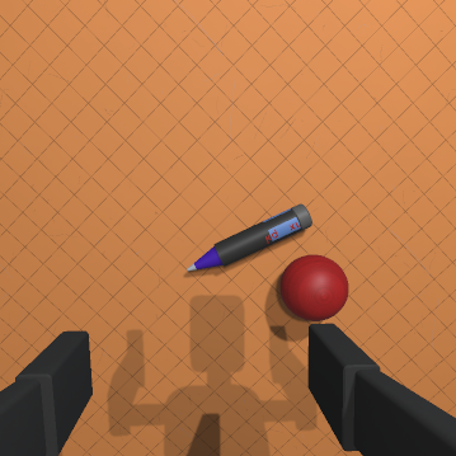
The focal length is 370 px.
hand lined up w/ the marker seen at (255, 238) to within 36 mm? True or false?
False.
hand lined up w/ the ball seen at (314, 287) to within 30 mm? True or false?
False.
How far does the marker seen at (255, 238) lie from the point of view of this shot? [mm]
241 mm.
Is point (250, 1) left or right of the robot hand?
Right.
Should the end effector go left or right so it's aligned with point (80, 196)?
Left.
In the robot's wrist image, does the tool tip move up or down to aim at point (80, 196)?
Up.
